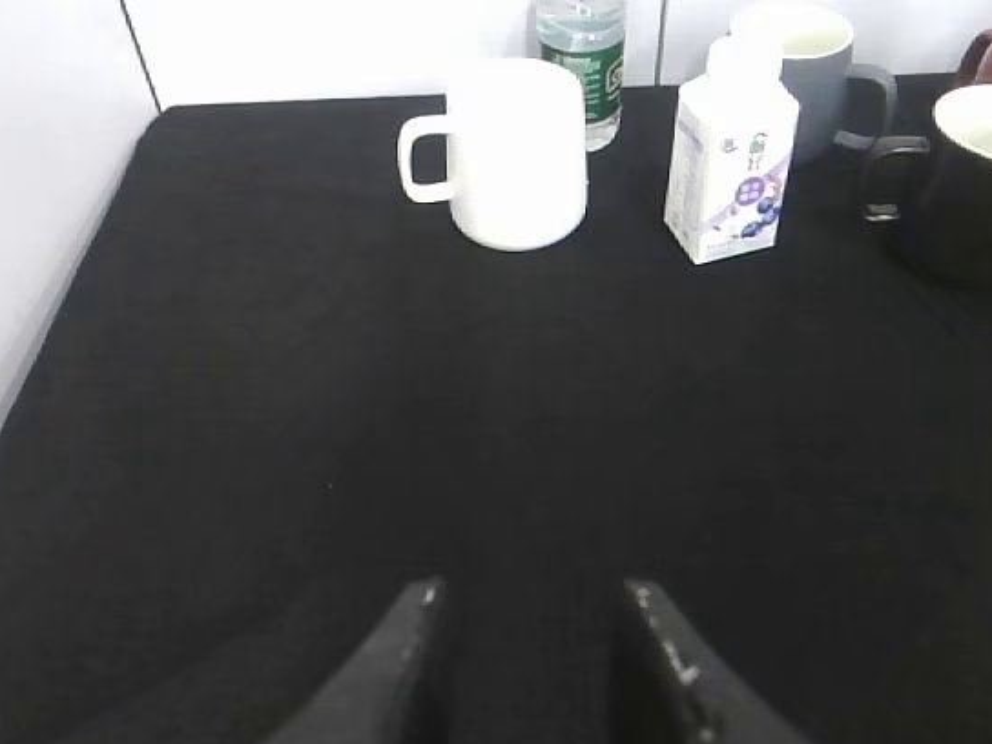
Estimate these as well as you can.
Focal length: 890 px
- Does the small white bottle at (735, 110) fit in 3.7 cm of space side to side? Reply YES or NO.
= NO.
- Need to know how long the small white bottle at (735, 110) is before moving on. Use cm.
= 11.8
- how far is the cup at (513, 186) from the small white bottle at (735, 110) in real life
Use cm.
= 12.6
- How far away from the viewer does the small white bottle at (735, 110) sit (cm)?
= 46.6
